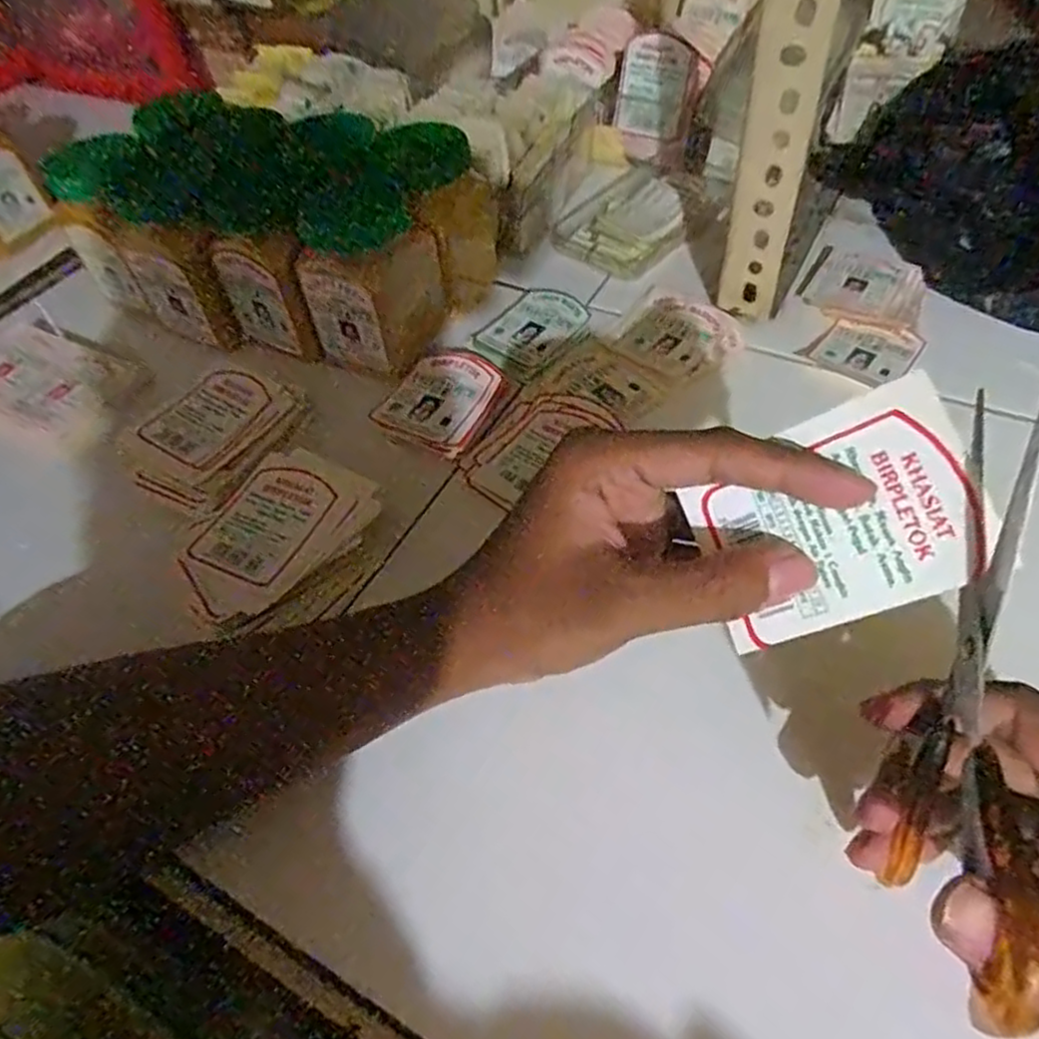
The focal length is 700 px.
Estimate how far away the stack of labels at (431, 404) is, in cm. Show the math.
Edges: (482, 357), (403, 440)
Actual span: about 6.9 cm
Span in pixels = sqrt((482 - 403)^2 + (440 - 357)^2) = 115 px
Depth = focal length * actual span / span in pixels = 700 * 6.9 / 115 = 42.0 cm
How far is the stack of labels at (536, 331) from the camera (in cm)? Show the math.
Edges: (493, 363), (575, 297)
Actual span: about 7.0 cm
Span in pixels = sqrt((575 - 493)^2 + (363 - 297)^2) = 105 px
Depth = focal length * actual span / span in pixels = 700 * 7.0 / 105 = 46.7 cm
